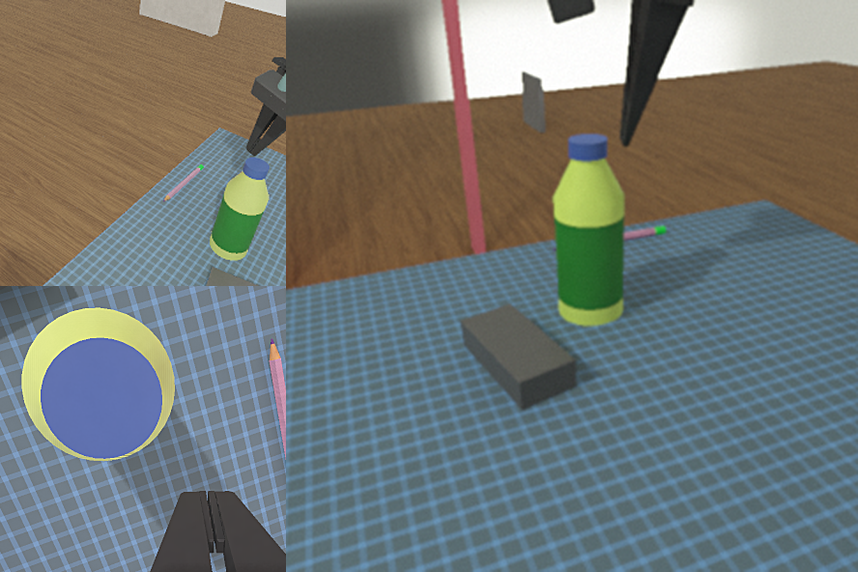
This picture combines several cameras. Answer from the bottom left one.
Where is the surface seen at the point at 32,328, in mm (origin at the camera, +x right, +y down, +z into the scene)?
(-68, -61, 225)

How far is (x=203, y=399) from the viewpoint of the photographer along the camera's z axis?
0.808 feet

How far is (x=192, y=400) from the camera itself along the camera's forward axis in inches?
9.66

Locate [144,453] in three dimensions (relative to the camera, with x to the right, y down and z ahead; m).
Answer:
(0.001, 0.018, 0.248)

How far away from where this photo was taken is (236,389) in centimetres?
24.8

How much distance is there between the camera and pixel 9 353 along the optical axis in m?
0.226

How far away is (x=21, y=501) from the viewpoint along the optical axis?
0.797 feet

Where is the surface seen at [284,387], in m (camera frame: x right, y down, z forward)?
(0.102, -0.029, 0.243)

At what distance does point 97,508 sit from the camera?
251mm

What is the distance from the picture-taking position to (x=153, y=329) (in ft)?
0.767

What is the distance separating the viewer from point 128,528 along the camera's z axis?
257 millimetres

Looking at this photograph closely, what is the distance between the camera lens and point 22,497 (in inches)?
9.56
